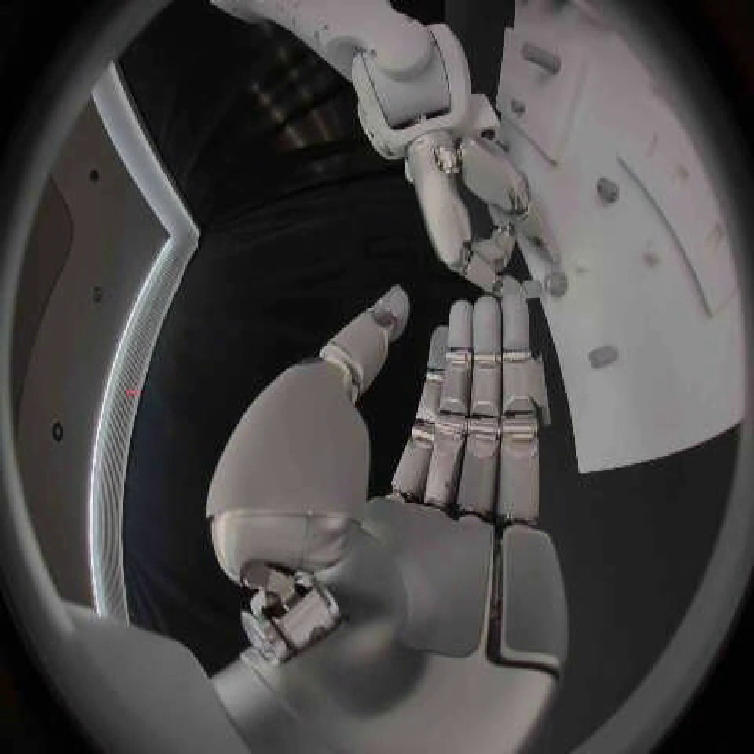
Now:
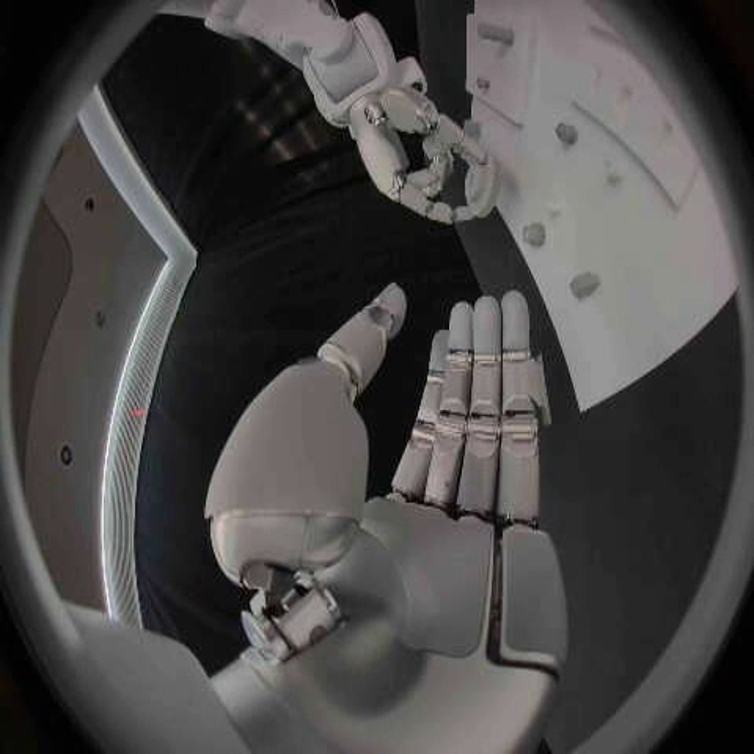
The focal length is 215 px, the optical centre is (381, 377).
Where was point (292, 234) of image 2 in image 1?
[298, 225]
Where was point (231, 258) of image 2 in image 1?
[234, 242]
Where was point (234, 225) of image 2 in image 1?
[239, 208]
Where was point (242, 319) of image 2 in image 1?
[241, 308]
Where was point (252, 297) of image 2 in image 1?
[252, 286]
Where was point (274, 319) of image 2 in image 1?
[273, 312]
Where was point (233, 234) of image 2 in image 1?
[237, 217]
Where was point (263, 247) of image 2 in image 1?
[267, 234]
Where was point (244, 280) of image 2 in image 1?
[245, 267]
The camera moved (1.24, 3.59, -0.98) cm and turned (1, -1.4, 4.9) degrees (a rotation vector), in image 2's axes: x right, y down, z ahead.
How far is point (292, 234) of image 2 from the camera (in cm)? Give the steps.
Same point in image 1: (298, 225)
Lens distortion: too large to triangulate
Depth ≈ 113.9 cm
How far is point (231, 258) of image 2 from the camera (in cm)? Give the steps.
Same point in image 1: (234, 242)
Lens distortion: too large to triangulate
Depth ≈ 119.3 cm
